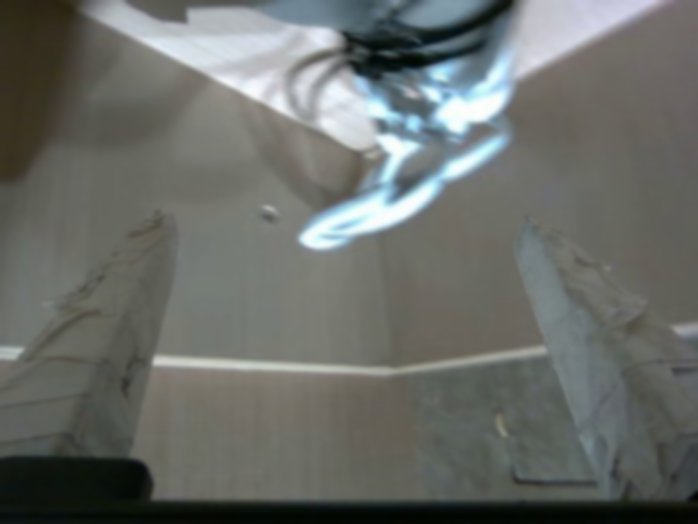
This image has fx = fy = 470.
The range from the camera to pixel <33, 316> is 12.5 cm.
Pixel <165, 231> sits 10.2 cm from the camera.
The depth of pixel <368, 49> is 15.9 cm.
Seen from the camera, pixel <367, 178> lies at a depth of 25.5 cm.
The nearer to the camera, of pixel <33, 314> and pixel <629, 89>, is pixel <33, 314>.
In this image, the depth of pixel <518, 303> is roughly 20.8 cm.
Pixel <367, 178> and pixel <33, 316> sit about 17.5 cm from each other.
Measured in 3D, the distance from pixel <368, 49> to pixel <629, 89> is 11.5 cm.
